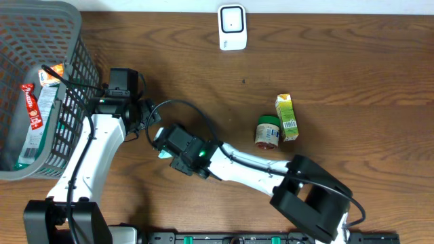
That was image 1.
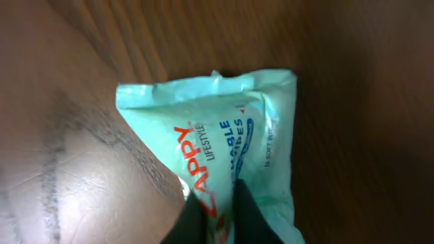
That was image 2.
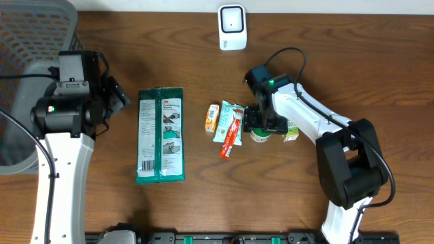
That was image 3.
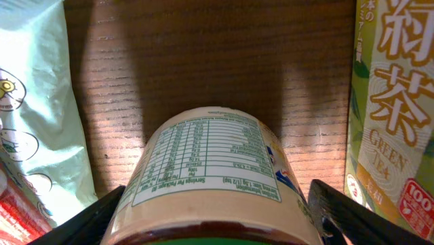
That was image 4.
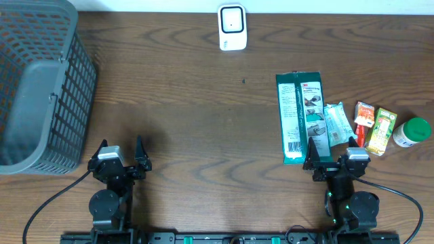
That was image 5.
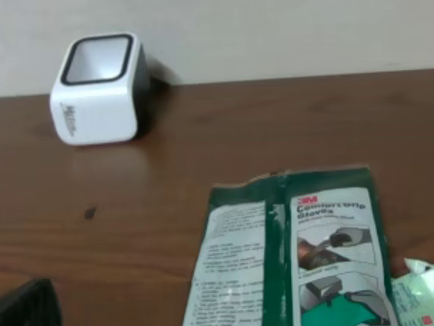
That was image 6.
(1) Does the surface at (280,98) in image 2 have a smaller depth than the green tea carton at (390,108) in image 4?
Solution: No
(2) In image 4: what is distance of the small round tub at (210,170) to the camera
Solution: 58 mm
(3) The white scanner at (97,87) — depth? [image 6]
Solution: 498 mm
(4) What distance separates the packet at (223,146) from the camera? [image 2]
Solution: 87 mm
